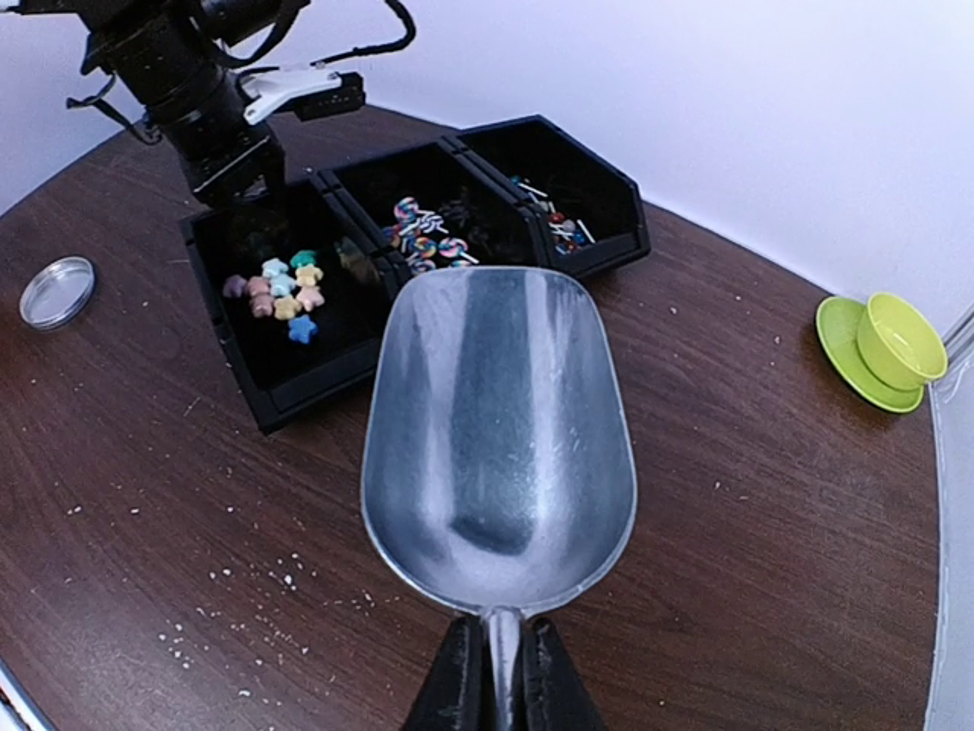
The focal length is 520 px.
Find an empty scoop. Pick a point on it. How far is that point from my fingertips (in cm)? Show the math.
Where the fingertips would meet: pixel (502, 638), depth ≈ 9.2 cm
Empty scoop: pixel (495, 427), depth ≈ 13.7 cm
Forward = object depth - fingertip depth = 13.7 - 9.2 = 4.5 cm
Right of the fingertips ≈ -0.1 cm
Down from the fingertips ≈ -3.7 cm
Distance = √(forward² + right² + down²) = √(4.5² + (-0.1)² + (-3.7)²) = 5.8 cm
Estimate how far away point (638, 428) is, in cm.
37.0
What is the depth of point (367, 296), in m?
0.37
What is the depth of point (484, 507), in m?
0.12
